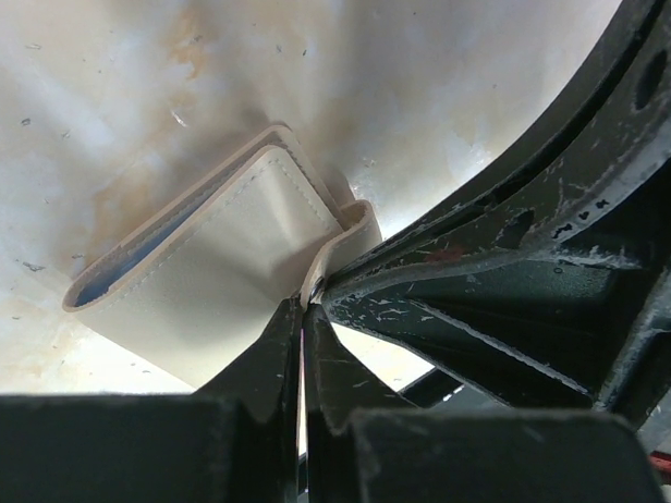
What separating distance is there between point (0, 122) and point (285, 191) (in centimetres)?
6.9

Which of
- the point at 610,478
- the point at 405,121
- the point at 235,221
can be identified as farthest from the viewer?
the point at 405,121

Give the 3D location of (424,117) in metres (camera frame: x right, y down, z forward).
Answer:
(0.029, -0.044, 0.158)

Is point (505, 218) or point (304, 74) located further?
point (304, 74)

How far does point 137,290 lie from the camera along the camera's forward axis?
0.120 meters

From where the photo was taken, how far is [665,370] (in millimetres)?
85

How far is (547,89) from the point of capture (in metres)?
0.179

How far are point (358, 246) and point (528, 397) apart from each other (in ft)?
0.209

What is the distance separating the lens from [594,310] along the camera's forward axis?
0.356 feet

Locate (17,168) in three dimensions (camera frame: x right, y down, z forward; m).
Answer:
(-0.075, -0.020, 0.105)

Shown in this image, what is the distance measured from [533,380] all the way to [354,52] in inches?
3.99

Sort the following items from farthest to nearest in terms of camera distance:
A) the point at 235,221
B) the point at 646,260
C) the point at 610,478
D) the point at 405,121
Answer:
the point at 405,121 > the point at 235,221 > the point at 646,260 > the point at 610,478

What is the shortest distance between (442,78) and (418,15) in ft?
0.077

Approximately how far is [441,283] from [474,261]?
0.021 meters

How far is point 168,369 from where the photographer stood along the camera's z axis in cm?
14.7

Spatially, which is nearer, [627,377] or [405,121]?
[627,377]

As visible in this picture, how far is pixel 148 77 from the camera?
109 mm

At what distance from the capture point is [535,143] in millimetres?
104

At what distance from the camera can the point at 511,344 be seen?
116 mm

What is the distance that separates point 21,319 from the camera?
0.418 feet

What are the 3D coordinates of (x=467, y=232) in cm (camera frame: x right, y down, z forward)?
(2.9, -0.4, 10.7)

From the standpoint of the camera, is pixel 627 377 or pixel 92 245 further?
pixel 92 245

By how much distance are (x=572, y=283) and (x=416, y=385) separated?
18.2 centimetres
